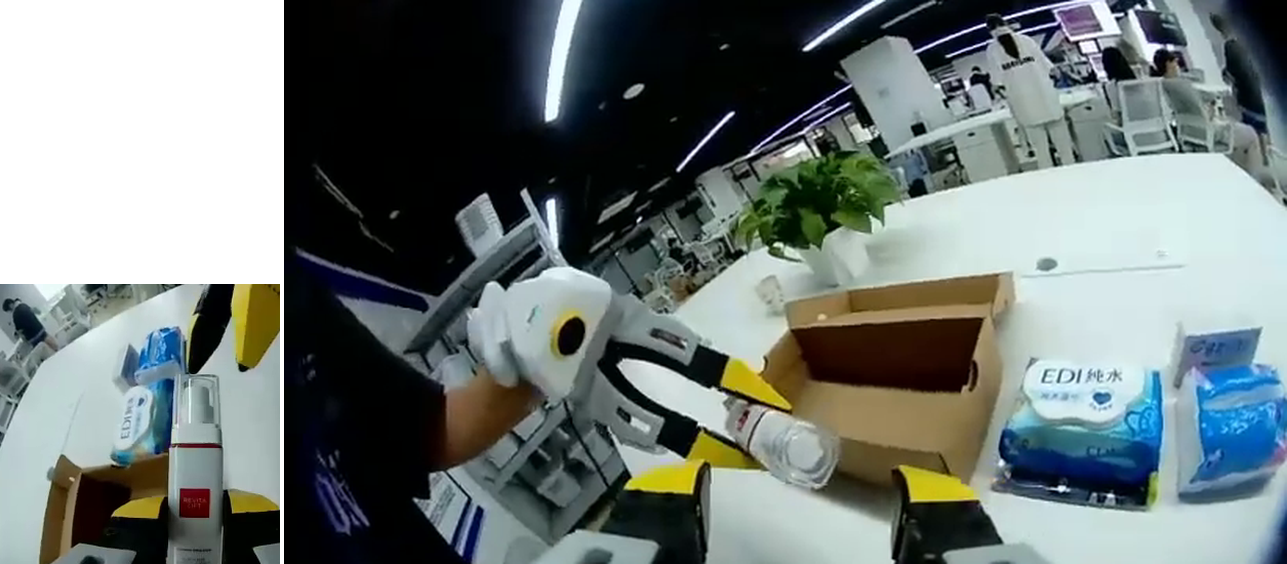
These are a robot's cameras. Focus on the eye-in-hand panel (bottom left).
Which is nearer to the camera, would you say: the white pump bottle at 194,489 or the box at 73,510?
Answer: The white pump bottle
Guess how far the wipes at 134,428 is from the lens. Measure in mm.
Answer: 324 mm
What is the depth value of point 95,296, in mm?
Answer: 3960 mm
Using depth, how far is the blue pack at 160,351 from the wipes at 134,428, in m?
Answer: 0.177 m
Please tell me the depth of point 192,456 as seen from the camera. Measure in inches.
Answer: 4.1 in
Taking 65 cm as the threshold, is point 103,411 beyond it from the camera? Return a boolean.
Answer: False
